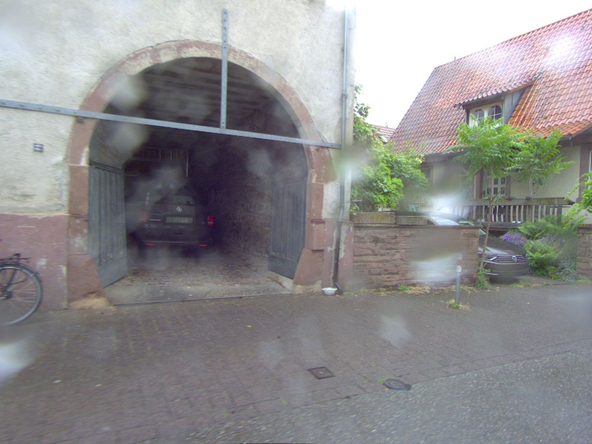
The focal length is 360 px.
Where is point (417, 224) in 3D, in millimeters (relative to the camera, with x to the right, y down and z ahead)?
(2441, 55, 7488)

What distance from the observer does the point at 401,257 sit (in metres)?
7.41

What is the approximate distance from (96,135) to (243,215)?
4.70 m

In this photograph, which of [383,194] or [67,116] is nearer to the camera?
[67,116]

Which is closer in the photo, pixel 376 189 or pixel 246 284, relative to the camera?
pixel 246 284

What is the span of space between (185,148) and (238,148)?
6.05 metres

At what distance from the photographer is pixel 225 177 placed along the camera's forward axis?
35.8 ft

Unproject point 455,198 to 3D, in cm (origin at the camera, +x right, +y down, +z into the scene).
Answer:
(611, -84, 1436)

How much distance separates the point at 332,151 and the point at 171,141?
29.0 ft

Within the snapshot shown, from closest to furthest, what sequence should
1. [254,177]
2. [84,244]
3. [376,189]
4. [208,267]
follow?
[84,244], [208,267], [254,177], [376,189]

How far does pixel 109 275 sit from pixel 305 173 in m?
3.83

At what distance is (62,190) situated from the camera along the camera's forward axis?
15.5 ft

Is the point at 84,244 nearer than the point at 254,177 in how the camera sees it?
Yes

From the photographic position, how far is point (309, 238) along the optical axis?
261 inches

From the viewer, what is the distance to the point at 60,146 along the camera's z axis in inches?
185

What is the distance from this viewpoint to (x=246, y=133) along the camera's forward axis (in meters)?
6.02

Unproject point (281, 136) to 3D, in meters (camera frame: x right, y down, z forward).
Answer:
(-0.27, -1.42, 6.31)

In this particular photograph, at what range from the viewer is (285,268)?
7389 mm

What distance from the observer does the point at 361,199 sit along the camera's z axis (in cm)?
970

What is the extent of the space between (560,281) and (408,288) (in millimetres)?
4652

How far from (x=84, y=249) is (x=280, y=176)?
394 centimetres

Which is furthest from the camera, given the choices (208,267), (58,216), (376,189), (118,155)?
(376,189)

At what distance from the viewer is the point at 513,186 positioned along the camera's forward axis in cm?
1412
